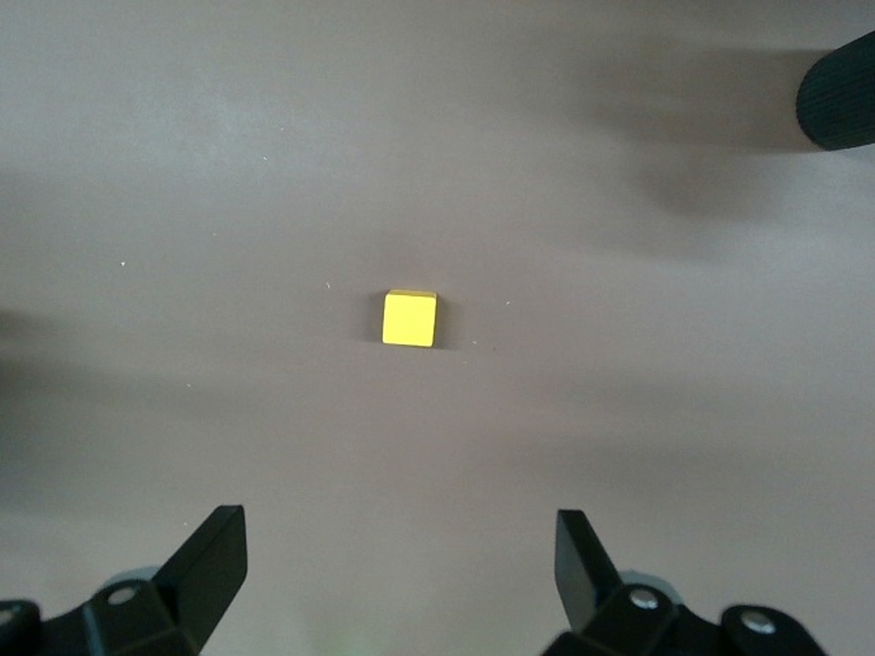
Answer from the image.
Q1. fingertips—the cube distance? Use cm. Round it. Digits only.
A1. 36

